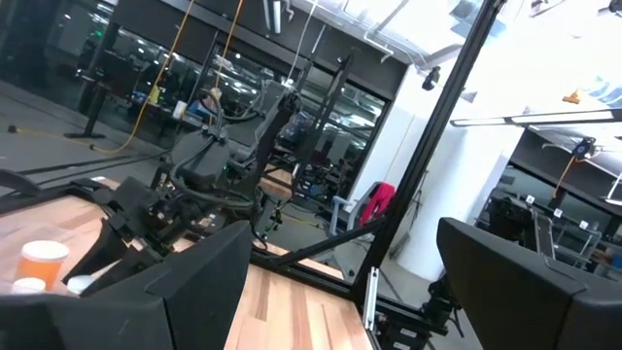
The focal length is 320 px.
**30ft: is the point at (x=213, y=26) farther than that from the camera? Write 1 for yes and 0 for no.**
0

**What's the distance to the point at (x=488, y=118) from the camera position, in feet? No need to be exact.**
13ft

**Work out how far the point at (x=604, y=227) is from the camera's viewpoint. In feet, please. No need to be exact.**
15ft

**How far is the point at (x=364, y=62) from where the picture was taken, in feet? No need to be exact.**
16ft

**Check whether the point at (x=178, y=320) lies at a greater depth than the point at (x=321, y=289). Write 1 for yes and 0 for no.**
0

**Can you tell how far the point at (x=206, y=77) is from the camera, in feet? No need to be exact.**
14ft

**Can you measure the point at (x=213, y=26) to the point at (x=178, y=320), in feet? No need to be exact.**
16ft

